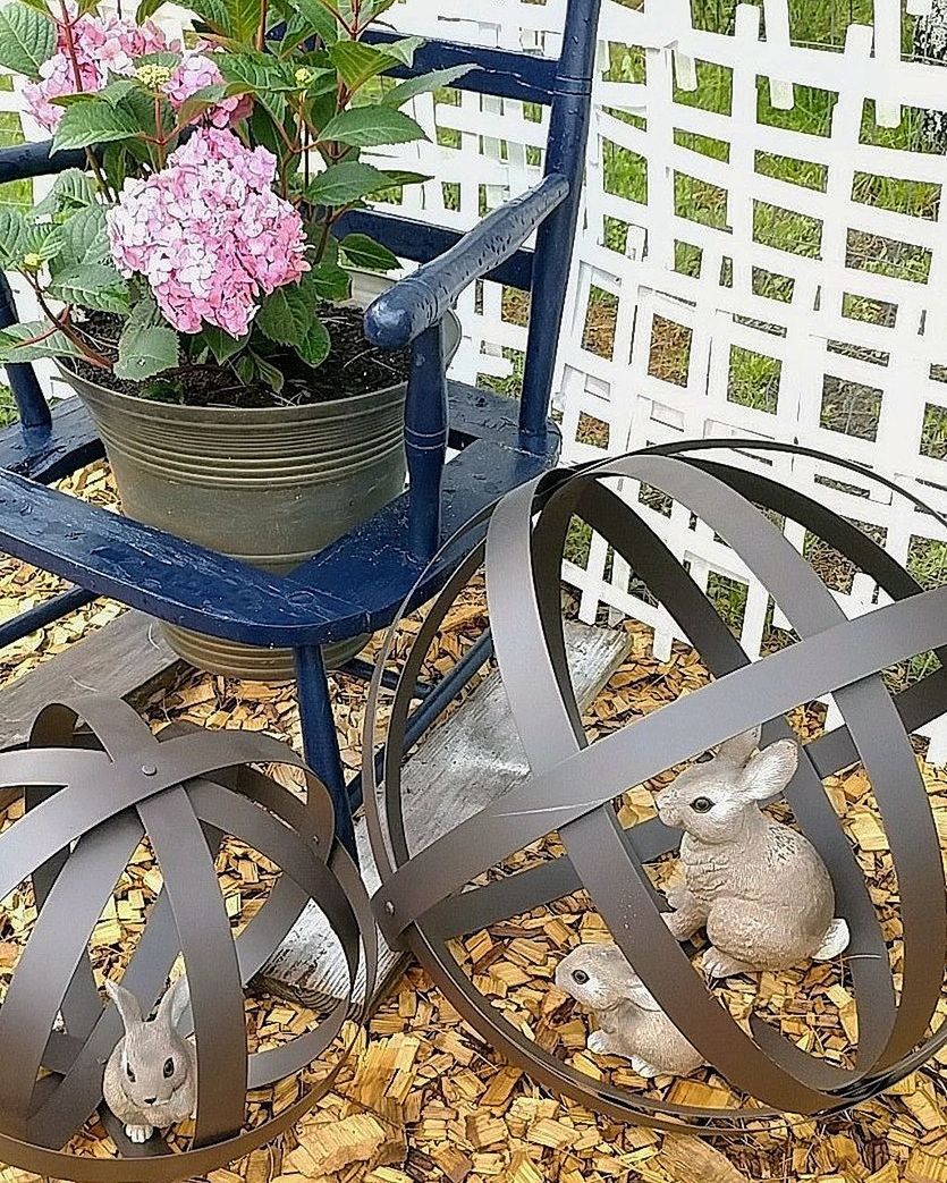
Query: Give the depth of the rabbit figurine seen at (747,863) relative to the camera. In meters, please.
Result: Its depth is about 1.63 metres.
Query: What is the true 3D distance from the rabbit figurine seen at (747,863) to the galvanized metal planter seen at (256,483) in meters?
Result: I get 0.53 metres.
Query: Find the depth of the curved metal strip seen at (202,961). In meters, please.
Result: I'd say 1.42 metres.
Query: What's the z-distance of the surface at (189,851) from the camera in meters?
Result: Somewhere near 1.42 metres.
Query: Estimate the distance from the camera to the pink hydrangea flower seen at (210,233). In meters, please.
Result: Roughly 1.55 metres.
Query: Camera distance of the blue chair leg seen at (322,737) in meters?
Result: That's 1.69 metres.
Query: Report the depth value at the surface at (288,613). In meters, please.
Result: The depth is 1.61 metres.
